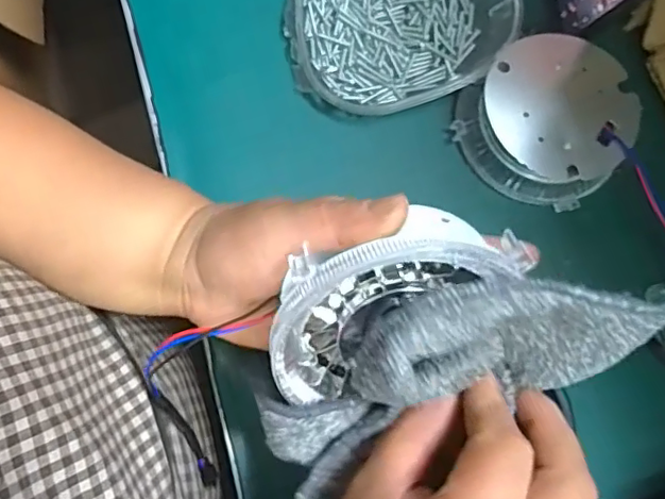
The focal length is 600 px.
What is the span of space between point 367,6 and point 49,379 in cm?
31.4

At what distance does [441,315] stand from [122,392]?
0.603ft

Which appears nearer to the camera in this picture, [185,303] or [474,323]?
[474,323]

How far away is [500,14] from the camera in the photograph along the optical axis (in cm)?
40.2

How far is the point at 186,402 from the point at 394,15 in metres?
0.300

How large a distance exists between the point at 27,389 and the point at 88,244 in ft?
0.237

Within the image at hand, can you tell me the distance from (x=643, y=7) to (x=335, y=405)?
36.1 centimetres

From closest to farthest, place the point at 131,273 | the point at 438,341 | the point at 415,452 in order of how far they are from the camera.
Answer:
the point at 438,341 < the point at 415,452 < the point at 131,273

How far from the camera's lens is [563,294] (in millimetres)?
232

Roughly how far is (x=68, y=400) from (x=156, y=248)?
7.9 cm

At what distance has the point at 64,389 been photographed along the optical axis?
0.877 feet

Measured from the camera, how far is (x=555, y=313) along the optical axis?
24.2 cm

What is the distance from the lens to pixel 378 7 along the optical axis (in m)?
0.417

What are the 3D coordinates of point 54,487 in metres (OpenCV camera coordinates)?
(-0.116, 0.097, 0.246)

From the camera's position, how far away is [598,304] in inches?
9.16

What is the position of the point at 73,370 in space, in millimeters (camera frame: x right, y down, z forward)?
(-126, 58, 284)

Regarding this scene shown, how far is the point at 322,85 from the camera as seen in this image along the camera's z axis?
39.9 centimetres

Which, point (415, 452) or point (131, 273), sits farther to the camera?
point (131, 273)

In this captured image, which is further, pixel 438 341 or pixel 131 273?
pixel 131 273

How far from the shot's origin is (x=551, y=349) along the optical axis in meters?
0.257

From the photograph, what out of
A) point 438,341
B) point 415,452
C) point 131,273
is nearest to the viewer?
point 438,341

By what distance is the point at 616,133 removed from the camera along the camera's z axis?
40.2 centimetres

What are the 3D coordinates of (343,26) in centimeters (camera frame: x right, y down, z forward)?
(0.6, -15.6, 40.8)
